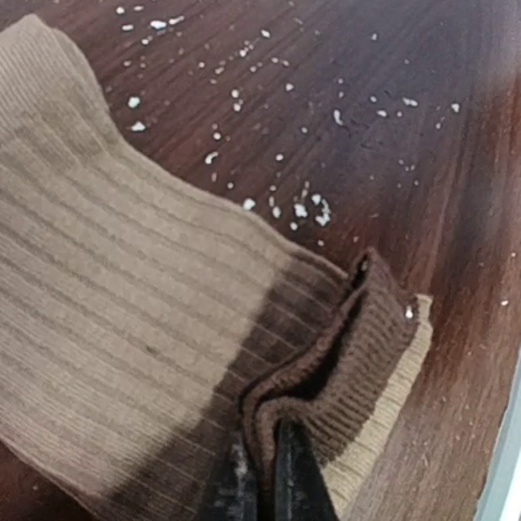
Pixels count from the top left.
[request] is the plain tan ribbed fabric sock at (x=93, y=304) on the gripper's right side
[reply] no
[request] Give the up/down error between the gripper's forward axis and the plain tan ribbed fabric sock at (x=93, y=304), measured in the wrist camera view. No need to be exact. Reply in plain English.
[reply] In the gripper's frame, the plain tan ribbed fabric sock at (x=93, y=304)'s up/down displacement from the approach line is 1in up.
